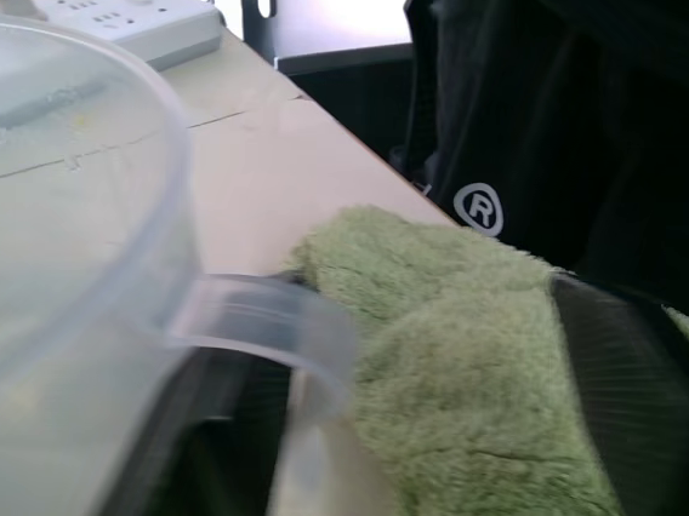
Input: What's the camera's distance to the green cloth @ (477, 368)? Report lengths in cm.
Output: 12.1
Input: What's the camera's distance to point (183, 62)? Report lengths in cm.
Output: 33.1
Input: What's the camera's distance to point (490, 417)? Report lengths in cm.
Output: 11.0
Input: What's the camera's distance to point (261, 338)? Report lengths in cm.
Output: 7.2
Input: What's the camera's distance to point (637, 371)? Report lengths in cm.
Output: 6.7
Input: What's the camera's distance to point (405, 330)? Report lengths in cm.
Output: 14.0
